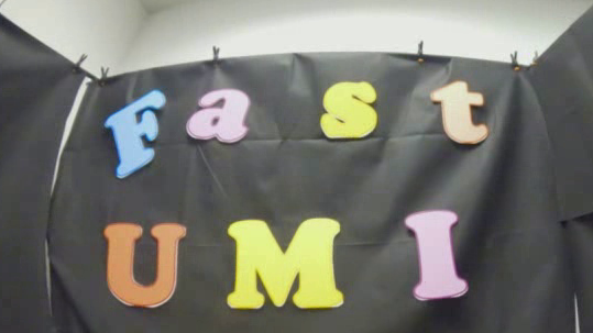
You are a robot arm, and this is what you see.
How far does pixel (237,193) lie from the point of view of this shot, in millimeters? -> 1173 millimeters from the camera.
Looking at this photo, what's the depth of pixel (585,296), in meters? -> I'd estimate 0.700 meters.
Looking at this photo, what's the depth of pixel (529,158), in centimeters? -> 101.1 centimeters or so.
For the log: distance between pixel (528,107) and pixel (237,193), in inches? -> It comes to 43.8 inches.
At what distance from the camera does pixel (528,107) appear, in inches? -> That's 43.7 inches.
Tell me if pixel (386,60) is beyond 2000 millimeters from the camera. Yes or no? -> No
